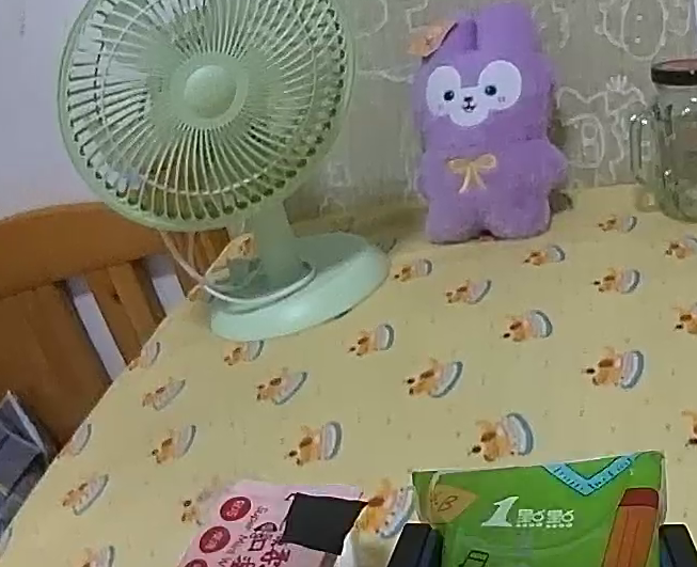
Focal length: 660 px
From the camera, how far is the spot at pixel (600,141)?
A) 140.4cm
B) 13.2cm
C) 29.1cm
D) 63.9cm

D) 63.9cm

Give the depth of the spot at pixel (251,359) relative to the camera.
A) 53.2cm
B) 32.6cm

A) 53.2cm

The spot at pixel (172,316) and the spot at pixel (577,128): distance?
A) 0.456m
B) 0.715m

A) 0.456m

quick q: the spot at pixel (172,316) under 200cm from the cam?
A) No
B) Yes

B) Yes

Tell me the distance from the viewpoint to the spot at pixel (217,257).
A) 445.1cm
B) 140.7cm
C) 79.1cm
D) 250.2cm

C) 79.1cm

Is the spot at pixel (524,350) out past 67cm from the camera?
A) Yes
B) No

B) No

